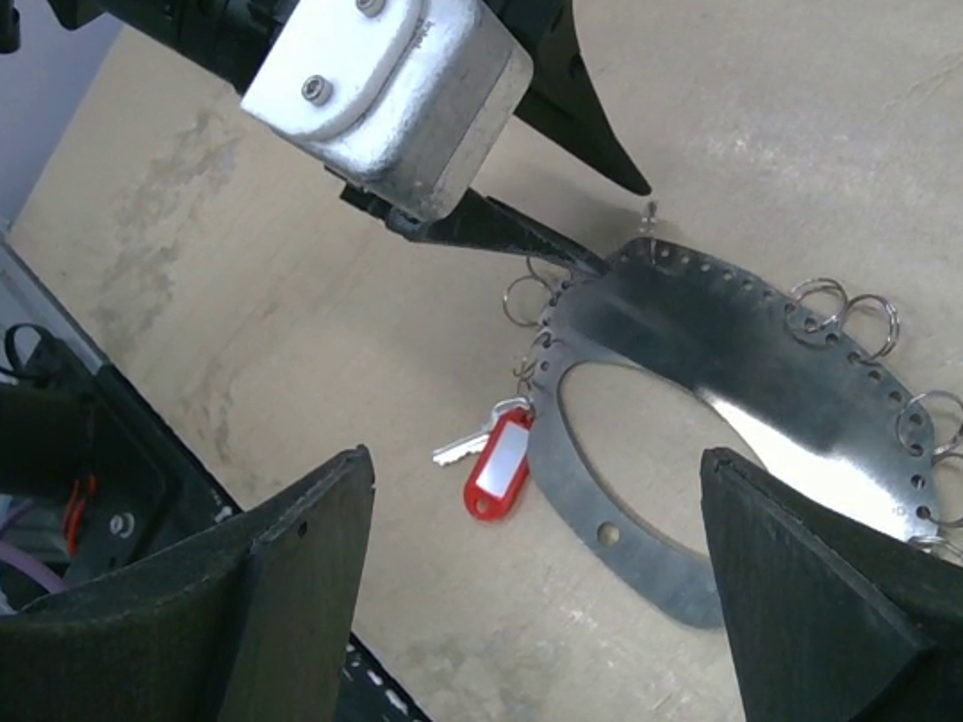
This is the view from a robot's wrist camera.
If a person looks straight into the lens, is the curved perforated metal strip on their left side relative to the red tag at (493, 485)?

Yes.

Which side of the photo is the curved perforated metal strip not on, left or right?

Left.

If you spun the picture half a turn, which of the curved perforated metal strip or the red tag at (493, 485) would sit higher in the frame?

The red tag.

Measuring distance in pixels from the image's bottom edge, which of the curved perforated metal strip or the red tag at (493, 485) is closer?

The red tag.

